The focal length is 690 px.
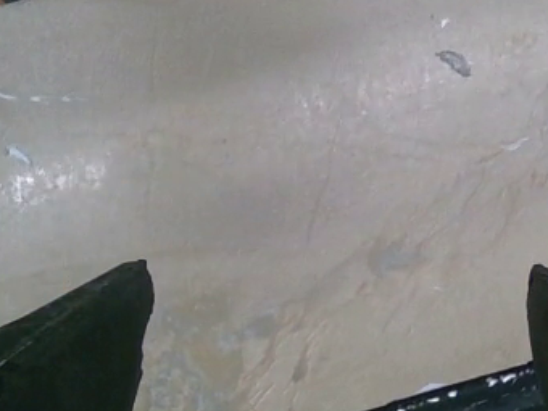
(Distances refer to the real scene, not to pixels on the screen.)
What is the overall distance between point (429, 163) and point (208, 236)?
0.083m

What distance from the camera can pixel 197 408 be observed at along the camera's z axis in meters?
0.285

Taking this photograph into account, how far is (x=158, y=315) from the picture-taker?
26.5 cm

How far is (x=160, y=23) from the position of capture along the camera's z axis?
21.9 centimetres

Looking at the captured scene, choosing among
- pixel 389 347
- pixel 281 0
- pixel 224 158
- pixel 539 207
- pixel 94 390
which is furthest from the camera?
pixel 389 347

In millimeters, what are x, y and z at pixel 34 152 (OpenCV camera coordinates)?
(-75, -17, 234)

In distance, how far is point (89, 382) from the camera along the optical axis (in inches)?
4.73

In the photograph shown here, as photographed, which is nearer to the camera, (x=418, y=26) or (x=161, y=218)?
(x=418, y=26)

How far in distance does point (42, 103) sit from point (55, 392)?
13.9 centimetres

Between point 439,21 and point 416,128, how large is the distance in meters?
0.038

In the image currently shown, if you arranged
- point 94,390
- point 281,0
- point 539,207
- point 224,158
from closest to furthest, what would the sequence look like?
1. point 94,390
2. point 281,0
3. point 224,158
4. point 539,207

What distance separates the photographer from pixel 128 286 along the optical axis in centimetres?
13.7

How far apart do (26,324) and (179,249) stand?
0.464 feet

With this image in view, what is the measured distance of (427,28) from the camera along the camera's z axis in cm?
22.6

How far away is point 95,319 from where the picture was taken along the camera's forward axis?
0.402 feet

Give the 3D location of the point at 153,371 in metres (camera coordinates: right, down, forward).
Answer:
(-0.044, 0.062, 0.275)

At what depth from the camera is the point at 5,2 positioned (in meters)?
0.212

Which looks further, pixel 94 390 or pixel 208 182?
pixel 208 182

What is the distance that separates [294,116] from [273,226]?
0.137ft

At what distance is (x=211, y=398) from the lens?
0.284 meters

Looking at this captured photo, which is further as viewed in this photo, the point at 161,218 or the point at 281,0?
the point at 161,218

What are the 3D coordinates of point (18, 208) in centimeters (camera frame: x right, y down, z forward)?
(-8.2, 0.1, 24.2)

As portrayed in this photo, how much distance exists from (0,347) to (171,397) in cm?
18.6
